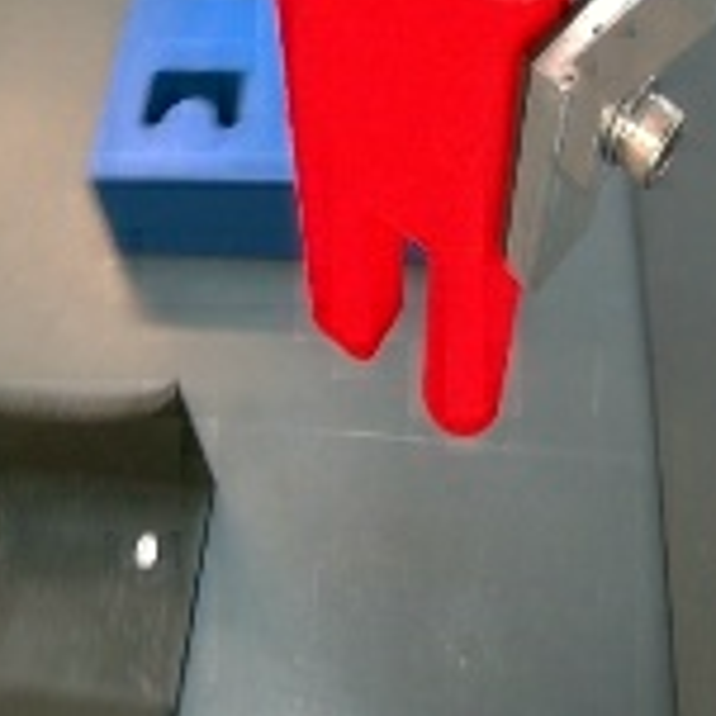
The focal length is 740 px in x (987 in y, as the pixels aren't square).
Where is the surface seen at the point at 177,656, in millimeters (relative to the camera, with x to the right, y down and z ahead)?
(-75, 93, 324)

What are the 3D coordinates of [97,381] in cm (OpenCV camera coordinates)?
(-13.1, 0.8, 38.2)

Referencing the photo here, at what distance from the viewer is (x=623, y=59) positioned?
10.2 cm

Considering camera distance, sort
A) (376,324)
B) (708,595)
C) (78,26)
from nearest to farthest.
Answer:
1. (376,324)
2. (708,595)
3. (78,26)

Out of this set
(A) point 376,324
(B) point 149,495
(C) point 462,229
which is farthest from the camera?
(B) point 149,495

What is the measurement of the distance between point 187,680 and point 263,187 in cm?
17.2

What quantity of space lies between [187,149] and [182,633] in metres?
0.173

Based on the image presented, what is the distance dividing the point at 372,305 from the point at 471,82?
0.070 meters

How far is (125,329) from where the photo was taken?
39.3cm

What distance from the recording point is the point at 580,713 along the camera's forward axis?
0.313 m

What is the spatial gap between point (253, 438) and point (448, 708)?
12.9 centimetres

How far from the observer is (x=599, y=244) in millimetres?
401

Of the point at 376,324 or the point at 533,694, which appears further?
the point at 533,694

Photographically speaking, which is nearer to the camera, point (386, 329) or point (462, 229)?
point (462, 229)

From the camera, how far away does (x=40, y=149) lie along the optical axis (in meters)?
0.443

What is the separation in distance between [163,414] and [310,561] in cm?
8.8

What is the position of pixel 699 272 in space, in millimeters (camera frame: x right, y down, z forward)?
(168, -31, 355)

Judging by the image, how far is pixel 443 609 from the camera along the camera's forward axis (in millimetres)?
332

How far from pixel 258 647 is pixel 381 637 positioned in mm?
53

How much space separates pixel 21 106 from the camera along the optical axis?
45.7 centimetres

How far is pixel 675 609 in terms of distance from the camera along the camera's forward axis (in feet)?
1.041

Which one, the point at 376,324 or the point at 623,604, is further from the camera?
the point at 623,604

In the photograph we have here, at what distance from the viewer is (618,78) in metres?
0.104
